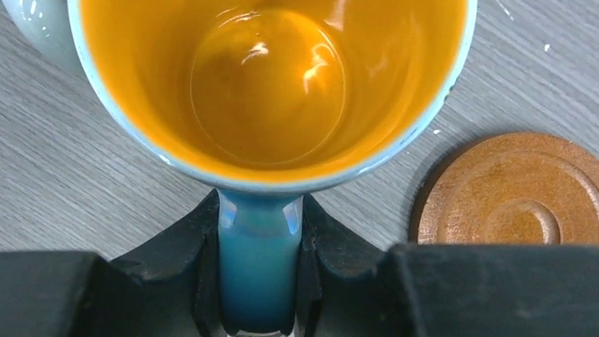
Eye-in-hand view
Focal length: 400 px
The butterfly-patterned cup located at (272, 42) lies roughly 59 millimeters from the fingertips.
